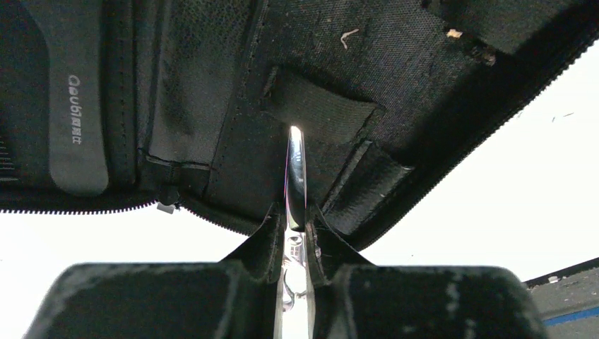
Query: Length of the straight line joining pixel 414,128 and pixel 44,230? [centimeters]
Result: Looks like 23.4 cm.
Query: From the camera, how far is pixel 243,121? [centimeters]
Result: Approximately 11.1 cm.
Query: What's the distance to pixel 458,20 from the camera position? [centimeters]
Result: Depth: 8.1 cm.
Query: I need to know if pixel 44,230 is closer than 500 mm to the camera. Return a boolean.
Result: true
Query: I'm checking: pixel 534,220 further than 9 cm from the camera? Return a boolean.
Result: true
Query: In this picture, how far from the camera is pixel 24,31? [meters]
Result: 0.085 m.
